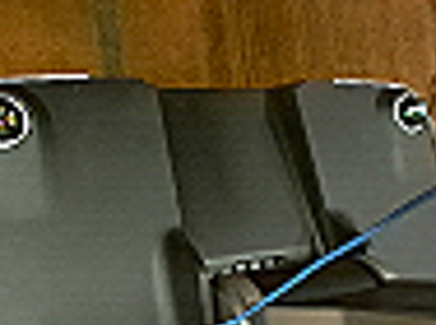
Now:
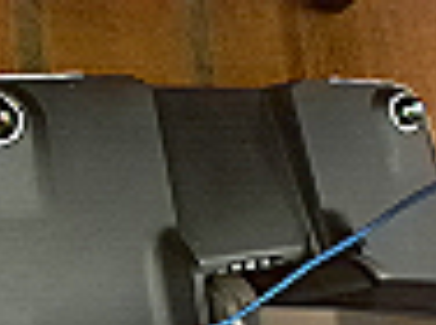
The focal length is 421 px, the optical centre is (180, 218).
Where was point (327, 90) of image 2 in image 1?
[331, 91]
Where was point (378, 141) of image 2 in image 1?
[382, 142]
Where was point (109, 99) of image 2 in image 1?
[114, 100]
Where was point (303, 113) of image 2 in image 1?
[307, 114]
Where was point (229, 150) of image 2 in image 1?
[233, 151]
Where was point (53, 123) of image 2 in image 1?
[59, 124]
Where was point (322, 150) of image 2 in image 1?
[326, 151]
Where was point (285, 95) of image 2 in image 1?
[288, 95]
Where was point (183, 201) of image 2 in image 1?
[187, 202]
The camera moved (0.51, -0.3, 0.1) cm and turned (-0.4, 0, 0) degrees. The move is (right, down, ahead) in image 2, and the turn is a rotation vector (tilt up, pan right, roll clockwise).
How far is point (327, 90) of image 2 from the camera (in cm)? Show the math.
In image 1: (331, 91)
Lens distortion: small
Without the rotation = (331, 91) rotated by (0.4, 0, 0) degrees = (331, 88)
Parallax in x = 331 - 327 = 4 px, too small to triangulate
Depth by eye ≈ 56.7 cm
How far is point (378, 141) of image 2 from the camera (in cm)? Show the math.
In image 1: (382, 142)
Lens distortion: small
Without the rotation = (382, 142) rotated by (0.4, 0, 0) degrees = (382, 139)
Parallax in x = 382 - 378 = 4 px, too small to triangulate
Depth by eye ≈ 57.8 cm
